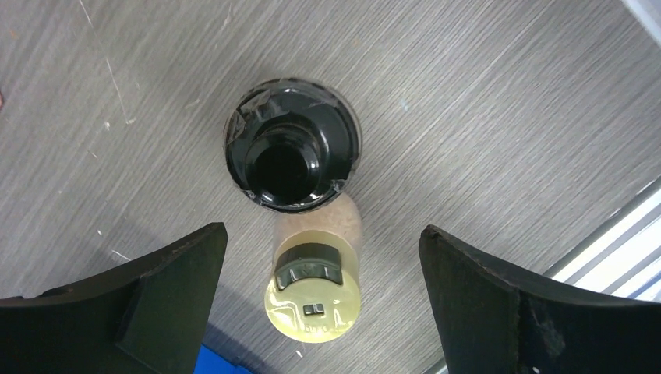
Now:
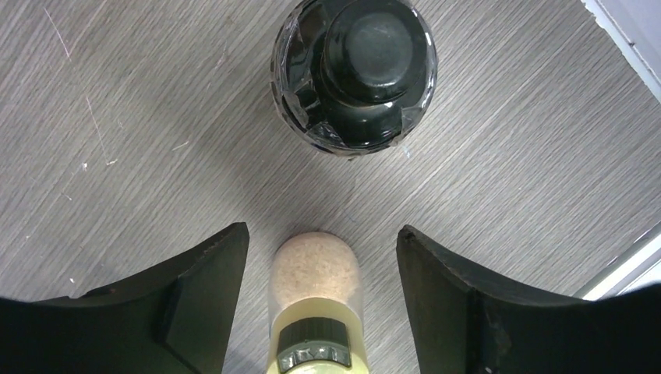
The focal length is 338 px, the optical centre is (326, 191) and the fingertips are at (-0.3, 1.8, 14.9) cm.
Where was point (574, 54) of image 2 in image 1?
[571, 2]
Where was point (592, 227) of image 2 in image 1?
[592, 178]
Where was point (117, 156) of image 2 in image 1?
[135, 115]
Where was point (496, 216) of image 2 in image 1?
[494, 167]
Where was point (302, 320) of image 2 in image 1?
[299, 245]
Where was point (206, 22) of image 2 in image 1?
out of view
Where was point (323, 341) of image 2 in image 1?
[316, 259]
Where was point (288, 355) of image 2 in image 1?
[285, 273]
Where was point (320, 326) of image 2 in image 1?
[315, 249]
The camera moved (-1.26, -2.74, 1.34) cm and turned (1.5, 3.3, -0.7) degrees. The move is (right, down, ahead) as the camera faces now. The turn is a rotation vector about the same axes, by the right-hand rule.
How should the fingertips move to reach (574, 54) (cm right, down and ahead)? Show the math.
Same point in image 1: (571, 2)
Lens distortion: small
Corrected for the turn = (571, 2) rotated by (-1.5, -3.3, 0.7) degrees = (542, 23)
Shift in x = 542 - 574 = -32 px
Pixels from centre = 542 - 326 = 216 px
Depth = (focal length * move right - pixels from centre * move ahead) / shift = (338 * (-1.26) - 216 * 1.34) / (-32) = (-425.88 - 289.44) / (-32) = -715.32 / (-32) = 22.4 cm
Right of the camera: about 16.7 cm
Down from the camera: about -9.1 cm
From the fingertips = (right, down, depth) - fingertips = (16.7, -9.1, 22.4) - (-0.3, 1.8, 14.9) = (17.0, -10.9, 7.5) cm
Between the fingers? no
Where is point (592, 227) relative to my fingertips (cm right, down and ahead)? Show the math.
Same point in image 1: (592, 178)
Lens distortion: small
Corrected for the turn = (592, 178) rotated by (-1.5, -3.3, 0.7) degrees = (562, 190)
Shift in y = 190 - 227 = -37 px
Pixels from centre = 190 - 191 = -1 px
Depth = (focal length * move down - pixels from centre * move ahead) / shift = (338 * (-2.74) - (-1) * 1.34) / (-37) = (-926.12 - (-1.34)) / (-37) = -924.78 / (-37) = 25.0 cm
Right of the camera: about 19.9 cm
Down from the camera: about 2.7 cm
From the fingertips = (right, down, depth) - fingertips = (19.9, 2.7, 25.0) - (-0.3, 1.8, 14.9) = (20.2, 0.9, 10.1) cm
Between the fingers? no
